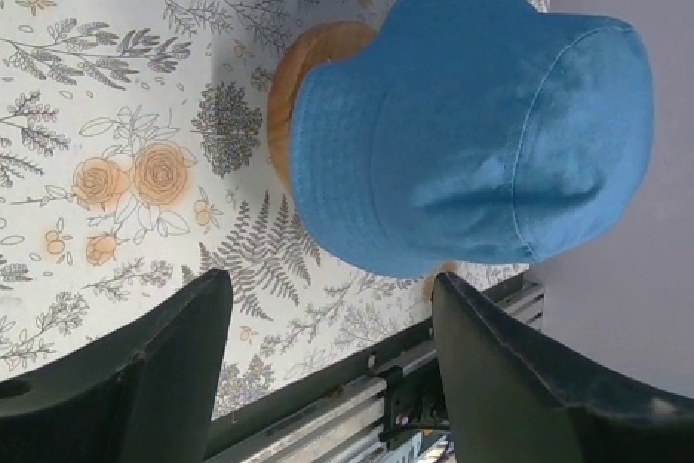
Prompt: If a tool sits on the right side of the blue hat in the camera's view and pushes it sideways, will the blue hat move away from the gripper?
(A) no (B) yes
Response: A

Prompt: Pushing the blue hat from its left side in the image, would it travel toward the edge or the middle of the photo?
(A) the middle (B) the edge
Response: B

